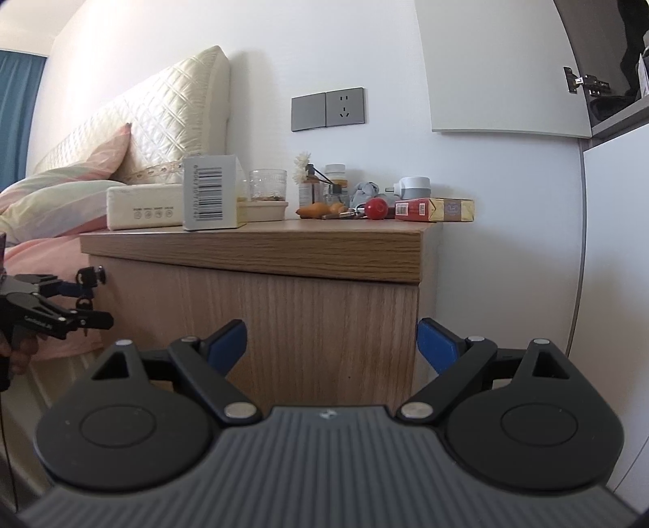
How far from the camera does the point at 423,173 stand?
579 millimetres

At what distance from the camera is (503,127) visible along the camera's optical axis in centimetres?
48.4

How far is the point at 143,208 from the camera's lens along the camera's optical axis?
1.123 feet

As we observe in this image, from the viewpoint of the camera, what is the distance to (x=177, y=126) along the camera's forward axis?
0.625 metres

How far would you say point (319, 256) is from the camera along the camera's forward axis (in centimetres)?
16.2

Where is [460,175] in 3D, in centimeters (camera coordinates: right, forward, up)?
(26.1, 55.2, 15.3)

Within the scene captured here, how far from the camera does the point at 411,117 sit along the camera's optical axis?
56.9 cm

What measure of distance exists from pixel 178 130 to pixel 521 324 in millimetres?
905

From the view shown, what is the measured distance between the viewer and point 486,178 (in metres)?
0.533

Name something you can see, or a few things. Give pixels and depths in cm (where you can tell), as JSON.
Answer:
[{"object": "white cabinet", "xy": [609, 284]}, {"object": "wall socket", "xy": [329, 109], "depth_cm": 62.8}, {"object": "glass jar", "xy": [268, 185]}, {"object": "red-and-gold box", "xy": [434, 210], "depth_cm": 26.3}, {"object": "red ball", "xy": [375, 209], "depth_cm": 39.0}, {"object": "barcode box", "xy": [209, 193], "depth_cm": 19.5}]

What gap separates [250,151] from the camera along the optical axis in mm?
715

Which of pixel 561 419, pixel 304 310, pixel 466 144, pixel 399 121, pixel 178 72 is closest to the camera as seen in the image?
pixel 561 419

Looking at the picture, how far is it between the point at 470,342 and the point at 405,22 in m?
0.723

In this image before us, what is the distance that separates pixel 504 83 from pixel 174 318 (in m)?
0.670

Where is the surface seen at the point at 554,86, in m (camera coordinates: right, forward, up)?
(0.460, 0.418, 0.340)

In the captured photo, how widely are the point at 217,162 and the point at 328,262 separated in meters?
0.109

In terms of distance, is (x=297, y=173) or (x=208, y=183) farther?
(x=297, y=173)

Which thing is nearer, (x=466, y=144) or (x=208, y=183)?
(x=208, y=183)
